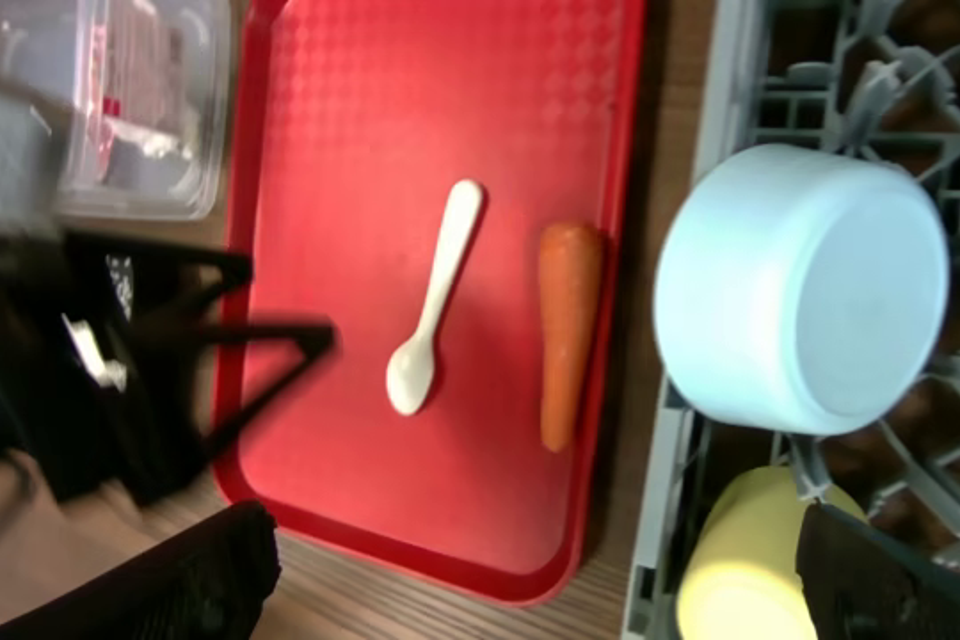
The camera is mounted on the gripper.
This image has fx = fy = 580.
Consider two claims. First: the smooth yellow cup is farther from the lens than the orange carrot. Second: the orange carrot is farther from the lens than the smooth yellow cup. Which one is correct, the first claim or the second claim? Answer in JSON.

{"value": "the second claim"}

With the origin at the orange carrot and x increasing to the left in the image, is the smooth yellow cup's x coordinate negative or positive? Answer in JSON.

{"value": "negative"}

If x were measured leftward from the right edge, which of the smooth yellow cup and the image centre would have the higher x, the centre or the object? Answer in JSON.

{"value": "the centre"}

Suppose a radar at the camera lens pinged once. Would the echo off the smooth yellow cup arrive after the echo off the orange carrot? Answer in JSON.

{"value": "no"}

